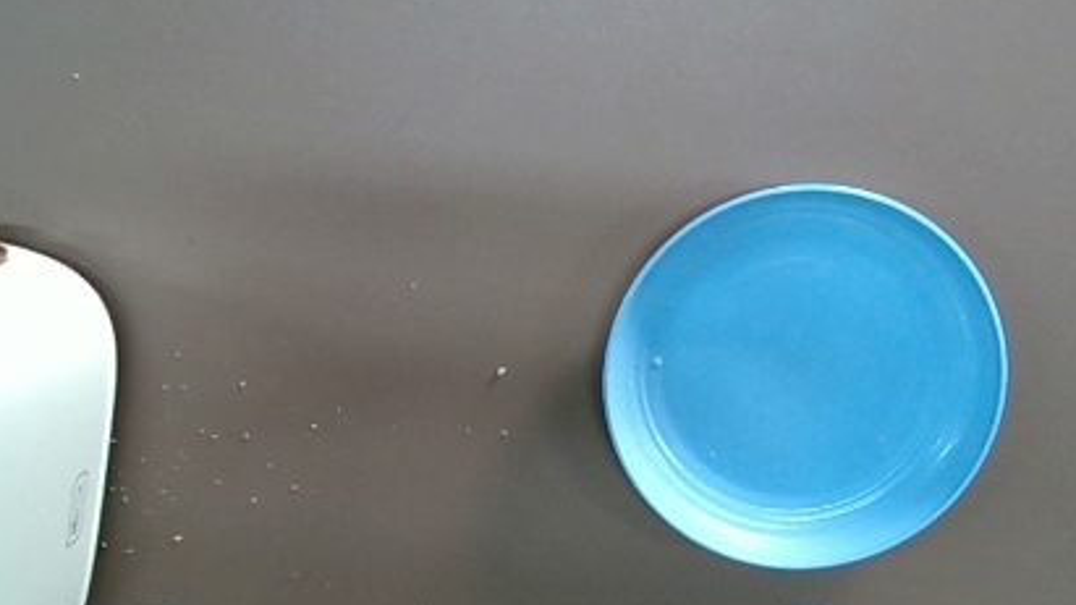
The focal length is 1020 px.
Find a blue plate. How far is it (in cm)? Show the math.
Pixel: (805, 365)
Endpoints: (606, 377), (1006, 377)
Size in the image = 1006 - 606 = 400 px
Actual size ~ 19.7 cm
Distance = focal length * actual size / size in the image = 1020 * 19.7 / 400 = 50.2 cm
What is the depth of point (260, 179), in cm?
51.0
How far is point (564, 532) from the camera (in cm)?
54.2
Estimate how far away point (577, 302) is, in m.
0.520
